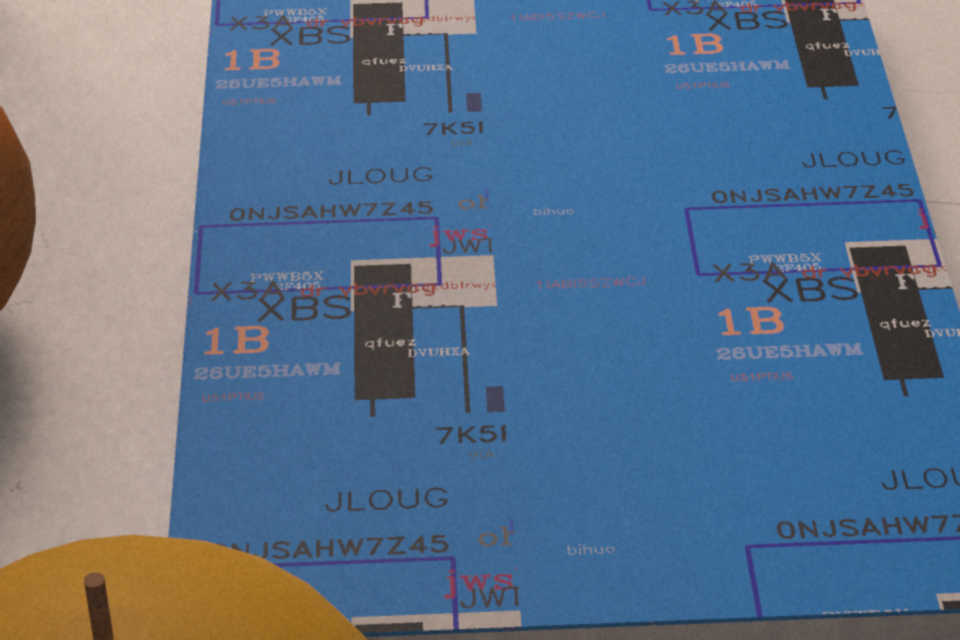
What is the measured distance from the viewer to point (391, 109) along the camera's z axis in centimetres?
49.6

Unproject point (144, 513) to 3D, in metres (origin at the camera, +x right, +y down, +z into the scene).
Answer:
(-0.058, 0.033, 0.427)

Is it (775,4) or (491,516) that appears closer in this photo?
(491,516)

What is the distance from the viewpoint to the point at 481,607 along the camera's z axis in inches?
15.26

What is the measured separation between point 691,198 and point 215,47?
11.0 centimetres

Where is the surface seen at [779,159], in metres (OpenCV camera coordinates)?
(0.058, -0.031, 0.481)

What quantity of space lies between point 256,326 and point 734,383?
0.086 metres

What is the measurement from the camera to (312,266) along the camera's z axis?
45.7cm

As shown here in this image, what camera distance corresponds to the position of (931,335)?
438mm

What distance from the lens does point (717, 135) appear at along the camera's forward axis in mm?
488

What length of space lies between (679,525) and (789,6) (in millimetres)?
162

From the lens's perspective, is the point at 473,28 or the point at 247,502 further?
the point at 473,28

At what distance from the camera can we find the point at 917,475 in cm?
41.0

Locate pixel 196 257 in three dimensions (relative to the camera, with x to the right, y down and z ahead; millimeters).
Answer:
(-53, -12, 459)

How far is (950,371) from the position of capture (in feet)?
1.413

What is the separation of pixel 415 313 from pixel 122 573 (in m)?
0.140

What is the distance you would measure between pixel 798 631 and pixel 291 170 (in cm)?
14.8

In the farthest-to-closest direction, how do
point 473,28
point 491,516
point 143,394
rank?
1. point 473,28
2. point 143,394
3. point 491,516

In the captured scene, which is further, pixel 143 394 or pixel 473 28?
pixel 473 28

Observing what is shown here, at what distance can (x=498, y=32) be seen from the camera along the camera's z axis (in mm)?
518

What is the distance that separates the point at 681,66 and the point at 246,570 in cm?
21.7

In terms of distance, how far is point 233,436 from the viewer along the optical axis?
420mm

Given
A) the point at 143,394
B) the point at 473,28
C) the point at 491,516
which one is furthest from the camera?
the point at 473,28
